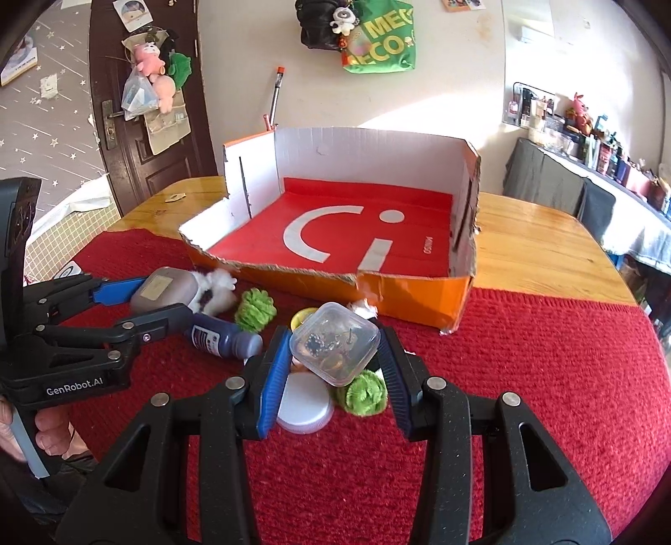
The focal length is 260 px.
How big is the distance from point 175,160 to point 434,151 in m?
1.537

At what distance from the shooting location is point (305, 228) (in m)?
0.307

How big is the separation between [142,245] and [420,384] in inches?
16.08

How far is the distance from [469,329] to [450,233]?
14.0 centimetres

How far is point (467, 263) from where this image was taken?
0.176 m

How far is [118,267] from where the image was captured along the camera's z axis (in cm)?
27.8

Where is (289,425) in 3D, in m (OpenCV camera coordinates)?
(-0.025, 0.088, 0.125)

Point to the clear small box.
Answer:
(335,348)

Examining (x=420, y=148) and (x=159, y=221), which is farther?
(x=159, y=221)

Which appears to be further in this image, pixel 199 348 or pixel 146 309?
pixel 199 348

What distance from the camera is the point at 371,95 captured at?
1068mm

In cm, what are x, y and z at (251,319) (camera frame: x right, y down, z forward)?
(-5.9, 3.6, 17.8)

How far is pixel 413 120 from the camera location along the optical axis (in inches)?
42.83

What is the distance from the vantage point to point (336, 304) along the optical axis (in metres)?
0.129

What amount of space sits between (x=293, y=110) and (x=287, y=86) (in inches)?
5.66

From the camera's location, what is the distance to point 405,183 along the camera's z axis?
31.5 cm

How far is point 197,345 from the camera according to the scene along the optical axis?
167 millimetres

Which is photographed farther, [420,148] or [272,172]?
[272,172]
